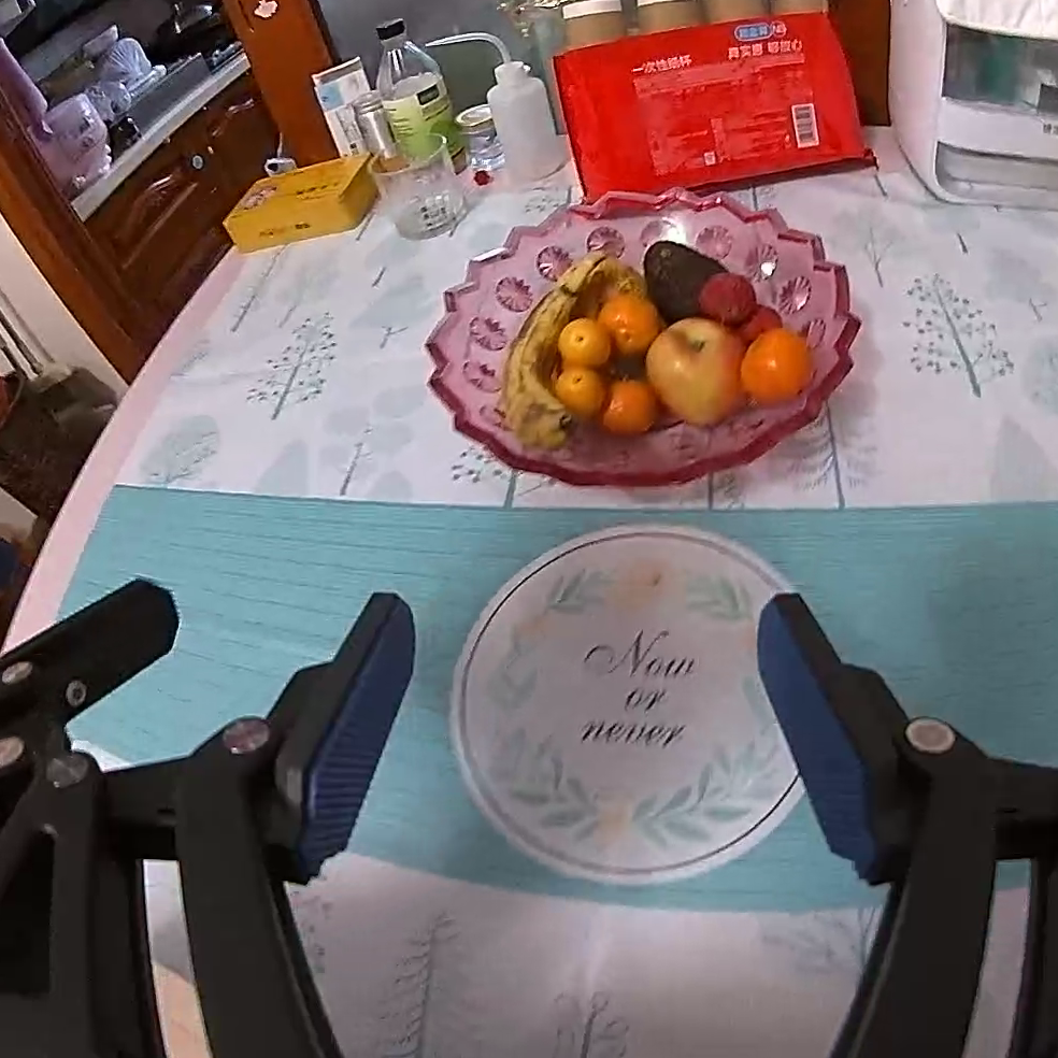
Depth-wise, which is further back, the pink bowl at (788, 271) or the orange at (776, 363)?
The pink bowl
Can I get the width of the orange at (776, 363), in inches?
About 1.6 in
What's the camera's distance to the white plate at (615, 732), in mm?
About 314 mm
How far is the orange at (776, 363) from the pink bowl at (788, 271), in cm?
About 11.8 cm
